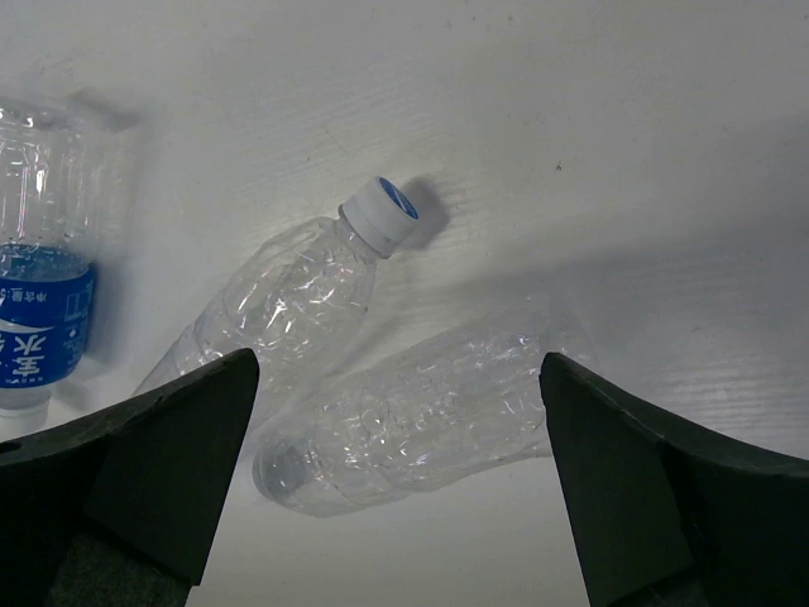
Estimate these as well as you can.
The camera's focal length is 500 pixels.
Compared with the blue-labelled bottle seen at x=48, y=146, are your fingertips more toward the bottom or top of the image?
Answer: bottom
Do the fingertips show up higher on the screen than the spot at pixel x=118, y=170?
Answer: no
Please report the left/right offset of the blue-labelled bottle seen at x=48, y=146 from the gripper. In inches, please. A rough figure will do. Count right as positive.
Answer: -9
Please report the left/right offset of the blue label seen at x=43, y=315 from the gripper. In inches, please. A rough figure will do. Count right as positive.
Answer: -8
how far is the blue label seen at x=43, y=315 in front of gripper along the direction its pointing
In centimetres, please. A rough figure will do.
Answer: 9
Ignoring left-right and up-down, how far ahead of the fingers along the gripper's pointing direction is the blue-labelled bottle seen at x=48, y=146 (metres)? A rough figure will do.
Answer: 0.19
